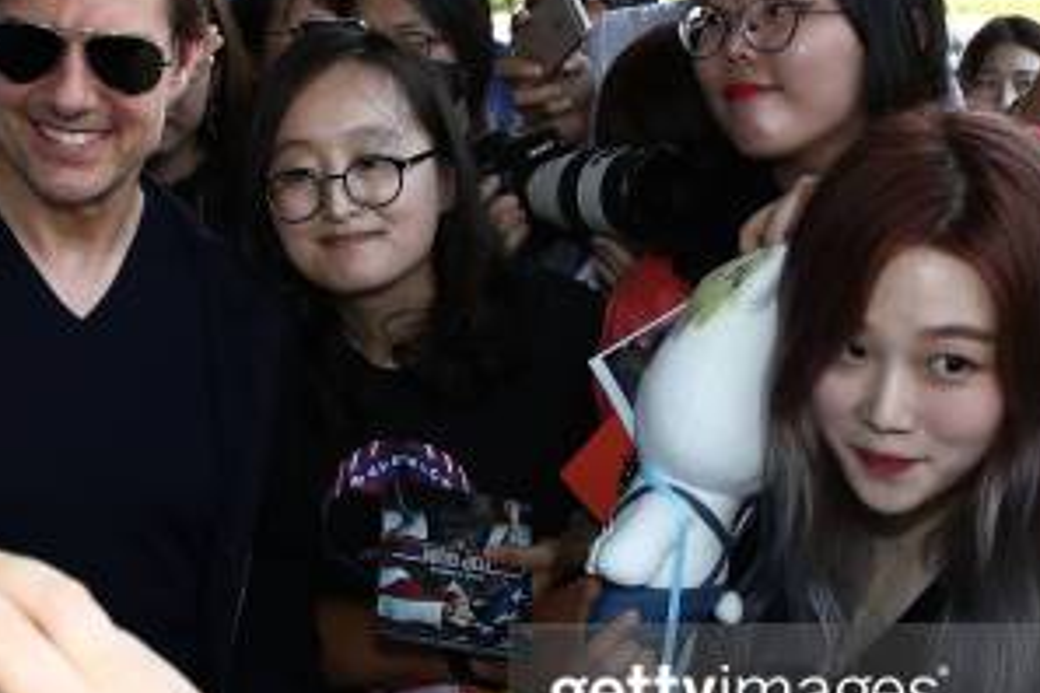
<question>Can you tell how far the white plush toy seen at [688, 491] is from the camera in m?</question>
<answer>Roughly 1.24 metres</answer>
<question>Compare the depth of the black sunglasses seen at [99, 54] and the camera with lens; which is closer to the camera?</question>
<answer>The black sunglasses</answer>
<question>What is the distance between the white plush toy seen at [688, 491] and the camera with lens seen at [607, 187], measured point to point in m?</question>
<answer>Roughly 0.47 metres</answer>
